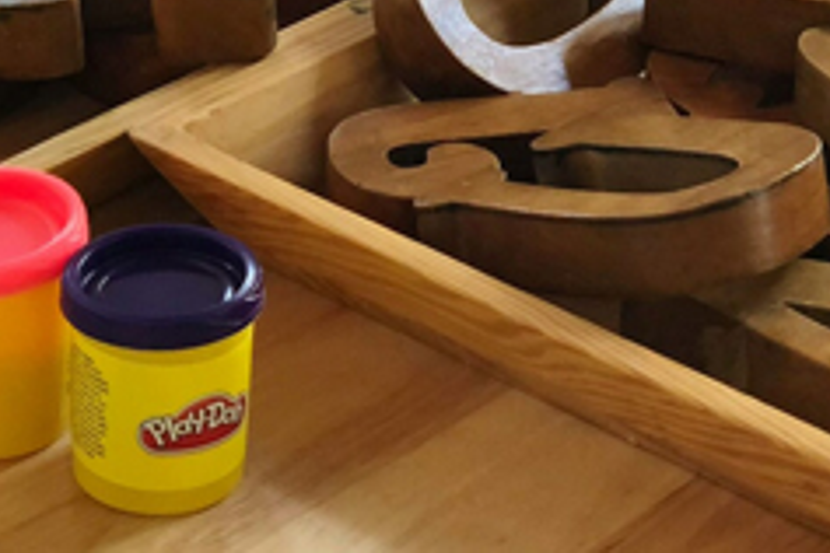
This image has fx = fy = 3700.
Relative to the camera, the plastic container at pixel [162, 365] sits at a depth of 95.5 centimeters.
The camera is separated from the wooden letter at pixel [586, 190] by 103.7 centimeters.
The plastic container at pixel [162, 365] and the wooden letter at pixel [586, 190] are 14.4 centimeters apart.
